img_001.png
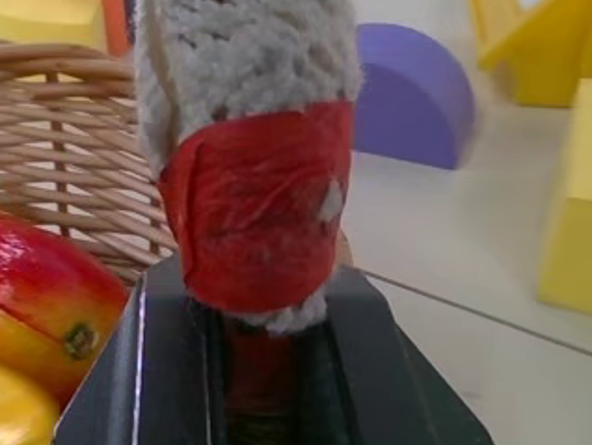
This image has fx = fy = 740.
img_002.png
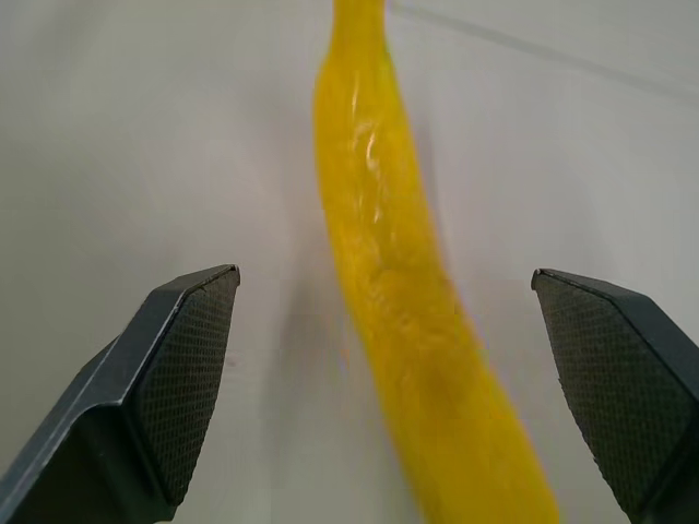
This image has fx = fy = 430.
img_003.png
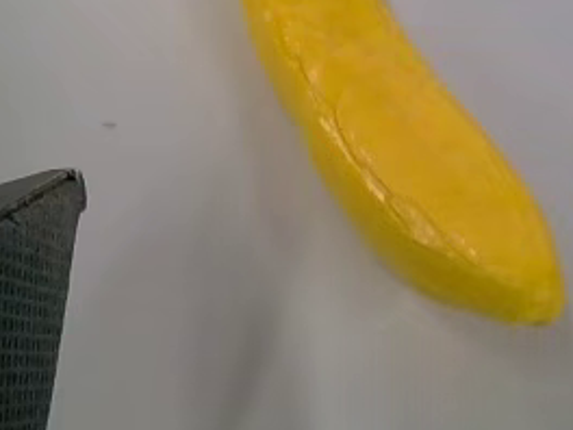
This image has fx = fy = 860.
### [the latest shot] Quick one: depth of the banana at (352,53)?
18 cm

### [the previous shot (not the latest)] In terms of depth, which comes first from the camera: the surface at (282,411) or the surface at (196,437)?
the surface at (196,437)

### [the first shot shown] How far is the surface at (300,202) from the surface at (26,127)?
18 cm

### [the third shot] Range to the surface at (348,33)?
18 cm

